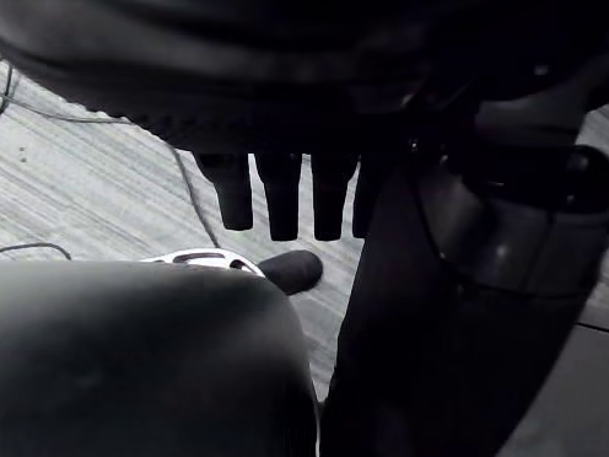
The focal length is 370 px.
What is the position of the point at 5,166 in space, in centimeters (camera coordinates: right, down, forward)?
(-47.2, -9.5, 65.1)

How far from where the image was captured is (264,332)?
8.3 centimetres

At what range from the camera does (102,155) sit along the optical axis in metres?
0.645

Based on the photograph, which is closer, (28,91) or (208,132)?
(208,132)

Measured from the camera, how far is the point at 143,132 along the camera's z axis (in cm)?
64.5

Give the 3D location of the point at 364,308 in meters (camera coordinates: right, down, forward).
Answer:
(0.011, 0.015, 0.065)

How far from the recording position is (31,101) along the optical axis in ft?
2.167

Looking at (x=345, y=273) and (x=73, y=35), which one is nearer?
(x=73, y=35)

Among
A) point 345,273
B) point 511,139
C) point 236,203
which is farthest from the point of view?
point 345,273

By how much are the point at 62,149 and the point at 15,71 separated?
147 millimetres

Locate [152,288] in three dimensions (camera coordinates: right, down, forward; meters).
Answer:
(-0.028, 0.011, 0.072)

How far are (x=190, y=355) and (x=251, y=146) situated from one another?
43 mm

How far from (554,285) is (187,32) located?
0.052 meters

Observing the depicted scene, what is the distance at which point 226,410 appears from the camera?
0.061 metres

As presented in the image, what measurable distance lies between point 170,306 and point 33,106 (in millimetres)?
745

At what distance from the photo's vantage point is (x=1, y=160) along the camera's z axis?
0.653m

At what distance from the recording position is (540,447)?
0.194 m

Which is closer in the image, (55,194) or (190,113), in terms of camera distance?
(190,113)

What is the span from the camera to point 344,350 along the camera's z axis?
0.246ft

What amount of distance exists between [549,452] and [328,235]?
18.2 centimetres

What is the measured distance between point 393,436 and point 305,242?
1.812 ft

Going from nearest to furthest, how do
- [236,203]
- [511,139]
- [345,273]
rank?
[511,139], [236,203], [345,273]

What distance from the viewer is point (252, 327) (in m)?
0.080
